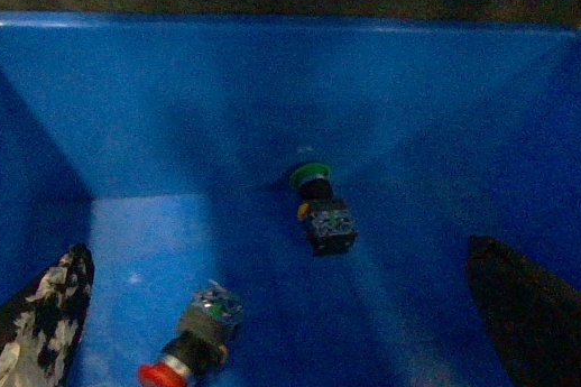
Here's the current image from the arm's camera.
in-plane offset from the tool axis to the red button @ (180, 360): 4.5 cm left / 16.8 cm down
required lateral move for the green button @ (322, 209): right
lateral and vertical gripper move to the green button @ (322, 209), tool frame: 5.5 cm right / 15.2 cm down
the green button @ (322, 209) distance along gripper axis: 21.2 cm
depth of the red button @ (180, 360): 26.4 cm
